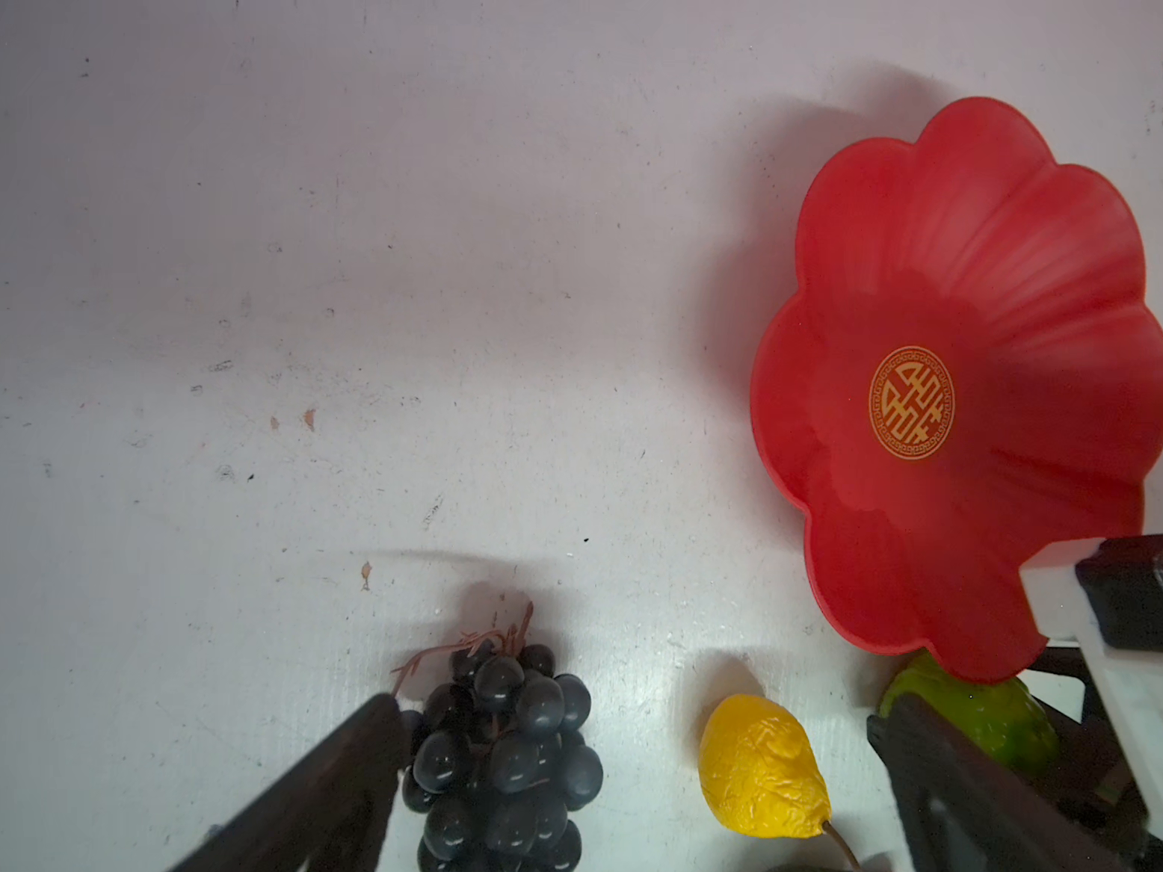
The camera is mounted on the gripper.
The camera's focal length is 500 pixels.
<question>If you swept your gaze across the photo from one side edge to the other, which edge, right or left, should you start from to reach the gold emblem as late as possible?</question>
<answer>left</answer>
<question>To bring the gold emblem to the middle of the view, should the image content be dragged left or right?</question>
<answer>left</answer>
<question>In normalised coordinates running from -1 at the right edge to +1 at the left edge, is the small yellow fruit seen at column 766, row 792's horizontal coordinate positive or negative?</question>
<answer>negative</answer>
